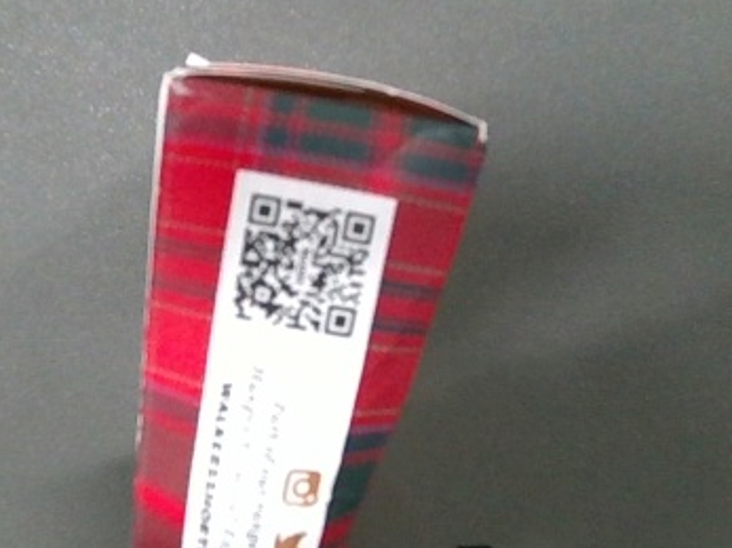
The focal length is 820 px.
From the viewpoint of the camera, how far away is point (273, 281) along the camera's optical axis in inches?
4.00

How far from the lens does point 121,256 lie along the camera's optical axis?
7.80 inches

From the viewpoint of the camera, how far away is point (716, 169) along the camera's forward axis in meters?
0.203

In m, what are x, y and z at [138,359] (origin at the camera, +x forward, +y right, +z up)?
(0.203, -0.058, -0.022)

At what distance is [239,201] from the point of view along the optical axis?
0.099 m

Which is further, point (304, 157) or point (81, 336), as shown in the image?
point (81, 336)

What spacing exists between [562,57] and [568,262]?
4.8 cm

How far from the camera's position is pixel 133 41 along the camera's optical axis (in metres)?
0.189

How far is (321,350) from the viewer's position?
0.341 ft

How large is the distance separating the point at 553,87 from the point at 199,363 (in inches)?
4.95

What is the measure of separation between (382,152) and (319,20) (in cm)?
10.3

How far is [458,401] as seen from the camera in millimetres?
210

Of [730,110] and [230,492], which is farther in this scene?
[730,110]

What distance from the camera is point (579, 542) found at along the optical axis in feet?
0.719

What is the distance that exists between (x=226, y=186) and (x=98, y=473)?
137 millimetres

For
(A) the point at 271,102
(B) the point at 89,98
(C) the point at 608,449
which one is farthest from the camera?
(C) the point at 608,449

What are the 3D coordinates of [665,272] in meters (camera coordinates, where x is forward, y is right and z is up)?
(0.207, 0.072, 0.000)
